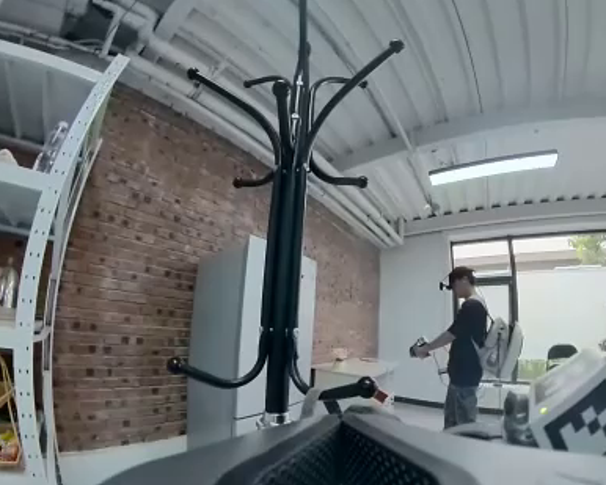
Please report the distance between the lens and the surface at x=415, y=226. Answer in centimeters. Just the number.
342.6
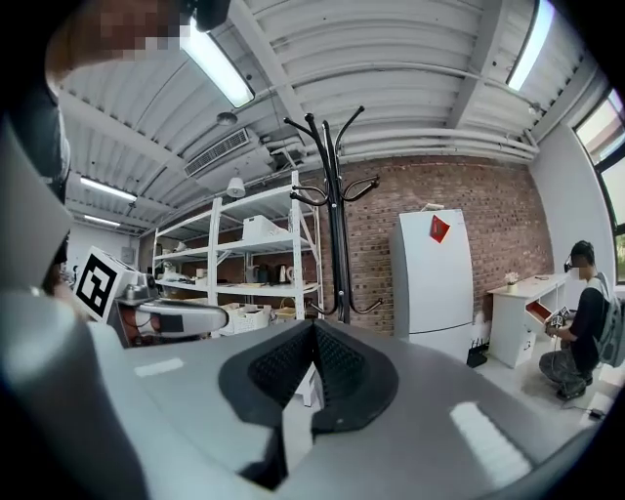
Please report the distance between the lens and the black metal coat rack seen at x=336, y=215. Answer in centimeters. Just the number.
40.5
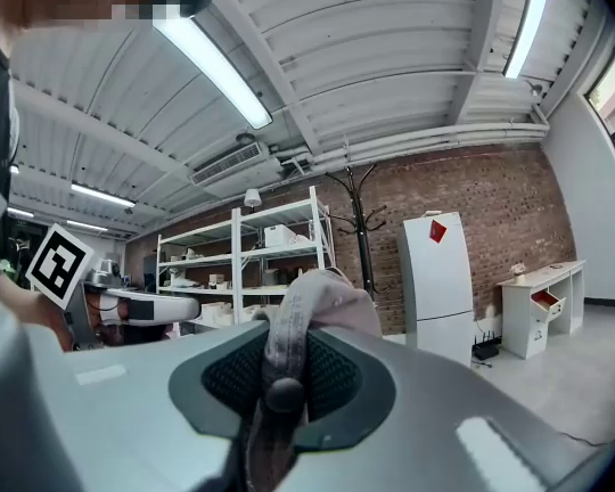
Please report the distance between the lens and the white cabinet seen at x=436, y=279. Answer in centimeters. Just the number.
122.2
